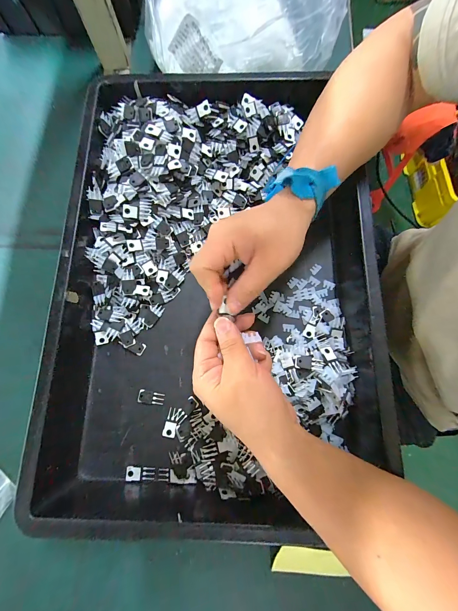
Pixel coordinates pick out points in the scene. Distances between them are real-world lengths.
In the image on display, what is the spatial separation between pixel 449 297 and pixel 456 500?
1.136 ft

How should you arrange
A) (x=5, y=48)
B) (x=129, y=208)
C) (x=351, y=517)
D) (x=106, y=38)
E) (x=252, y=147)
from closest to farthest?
(x=351, y=517), (x=129, y=208), (x=252, y=147), (x=106, y=38), (x=5, y=48)

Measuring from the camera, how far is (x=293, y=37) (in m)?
0.328

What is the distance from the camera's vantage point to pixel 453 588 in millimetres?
162

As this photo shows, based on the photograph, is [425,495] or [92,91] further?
[92,91]

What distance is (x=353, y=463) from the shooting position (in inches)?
8.35

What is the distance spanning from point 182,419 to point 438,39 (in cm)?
46.1

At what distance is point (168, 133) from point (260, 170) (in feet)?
0.444

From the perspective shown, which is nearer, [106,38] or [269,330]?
[269,330]

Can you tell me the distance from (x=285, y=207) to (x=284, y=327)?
6.72 inches

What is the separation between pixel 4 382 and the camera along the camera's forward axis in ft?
1.139

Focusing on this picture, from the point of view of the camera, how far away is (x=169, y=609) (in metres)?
0.302

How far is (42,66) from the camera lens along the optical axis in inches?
17.87

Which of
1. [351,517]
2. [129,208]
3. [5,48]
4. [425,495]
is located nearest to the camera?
[351,517]

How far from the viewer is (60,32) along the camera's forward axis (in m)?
0.493

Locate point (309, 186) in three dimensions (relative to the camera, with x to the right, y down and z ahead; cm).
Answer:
(7.4, -10.9, 23.1)

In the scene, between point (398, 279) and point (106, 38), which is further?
point (106, 38)

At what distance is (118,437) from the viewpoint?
0.315 meters

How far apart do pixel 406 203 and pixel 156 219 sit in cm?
130.7

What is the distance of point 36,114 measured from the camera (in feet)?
1.486

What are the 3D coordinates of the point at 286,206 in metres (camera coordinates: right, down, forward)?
(0.051, -0.087, 0.221)

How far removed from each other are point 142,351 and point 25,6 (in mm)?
645

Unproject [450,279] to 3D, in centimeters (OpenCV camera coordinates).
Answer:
(23.2, -2.7, 26.3)
